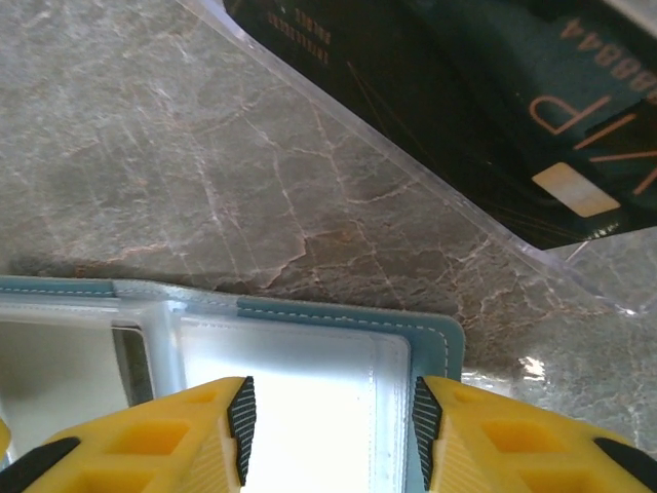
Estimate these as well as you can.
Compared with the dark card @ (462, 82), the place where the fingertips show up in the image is lower.
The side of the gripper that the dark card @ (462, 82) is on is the right.
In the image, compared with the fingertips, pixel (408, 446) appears lower.
